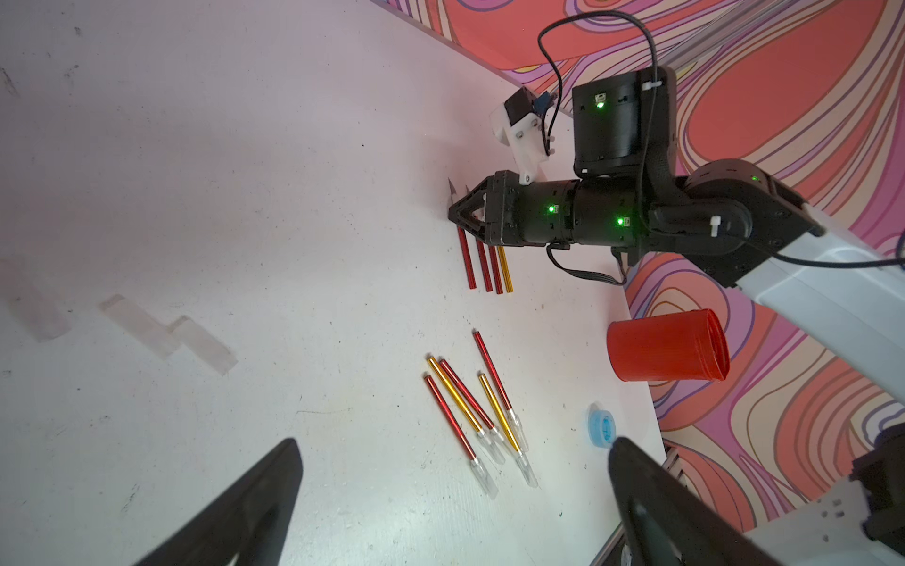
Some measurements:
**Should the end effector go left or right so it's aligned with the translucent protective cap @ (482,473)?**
Looks like right.

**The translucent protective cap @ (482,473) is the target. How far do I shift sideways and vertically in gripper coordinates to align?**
Move 29 mm to the right and 224 mm down.

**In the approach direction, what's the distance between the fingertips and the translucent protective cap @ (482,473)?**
I'd say 142 mm.

